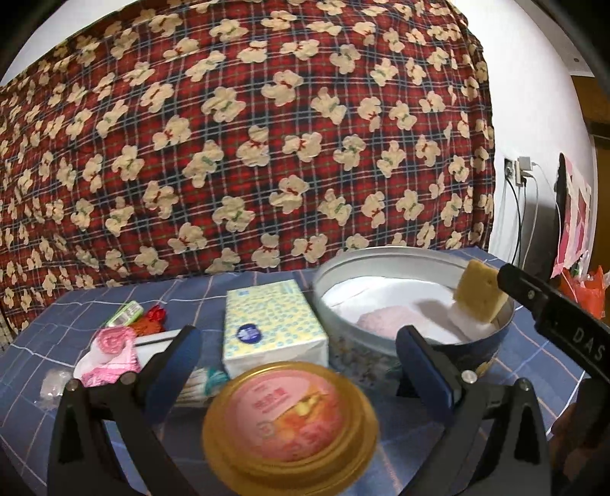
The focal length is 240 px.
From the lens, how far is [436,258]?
1.161 feet

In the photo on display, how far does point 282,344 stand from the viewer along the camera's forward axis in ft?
0.619

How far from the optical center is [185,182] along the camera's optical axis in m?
0.368

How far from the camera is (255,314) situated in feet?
0.761

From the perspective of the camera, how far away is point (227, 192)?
15.64 inches

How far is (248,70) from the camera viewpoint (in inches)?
12.33

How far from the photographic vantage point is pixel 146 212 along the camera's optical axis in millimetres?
370

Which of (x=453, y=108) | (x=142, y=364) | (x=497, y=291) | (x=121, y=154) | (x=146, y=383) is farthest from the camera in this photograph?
(x=453, y=108)

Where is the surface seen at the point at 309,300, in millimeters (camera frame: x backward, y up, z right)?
(-258, -44, 12)

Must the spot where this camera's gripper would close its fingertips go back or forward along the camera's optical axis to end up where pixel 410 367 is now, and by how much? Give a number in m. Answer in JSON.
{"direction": "back", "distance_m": 0.041}

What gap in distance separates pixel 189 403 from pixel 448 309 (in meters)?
0.344

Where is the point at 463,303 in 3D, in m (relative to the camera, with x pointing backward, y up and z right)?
(-0.227, -0.051, 0.200)

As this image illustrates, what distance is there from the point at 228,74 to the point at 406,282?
0.497 m

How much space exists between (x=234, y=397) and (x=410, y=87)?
64.1 centimetres

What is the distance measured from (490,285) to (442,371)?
8.21 inches

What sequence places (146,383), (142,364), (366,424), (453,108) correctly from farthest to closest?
1. (453,108)
2. (142,364)
3. (366,424)
4. (146,383)

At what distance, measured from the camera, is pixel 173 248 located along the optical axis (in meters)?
0.413

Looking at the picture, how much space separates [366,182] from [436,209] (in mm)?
213

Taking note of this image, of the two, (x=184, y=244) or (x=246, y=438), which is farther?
(x=184, y=244)

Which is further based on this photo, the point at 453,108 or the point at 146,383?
the point at 453,108

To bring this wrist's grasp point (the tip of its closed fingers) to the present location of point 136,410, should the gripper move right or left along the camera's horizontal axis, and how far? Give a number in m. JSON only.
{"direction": "left", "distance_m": 0.050}

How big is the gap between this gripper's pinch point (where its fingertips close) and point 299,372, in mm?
53

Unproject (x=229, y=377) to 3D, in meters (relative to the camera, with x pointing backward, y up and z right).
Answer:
(-0.183, -0.104, -0.061)

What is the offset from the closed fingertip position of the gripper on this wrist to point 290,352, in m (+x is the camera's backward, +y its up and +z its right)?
(-0.059, -0.044, -0.007)

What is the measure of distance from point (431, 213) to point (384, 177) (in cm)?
16.0

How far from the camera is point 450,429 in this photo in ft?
0.140

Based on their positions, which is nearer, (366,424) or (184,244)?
(366,424)
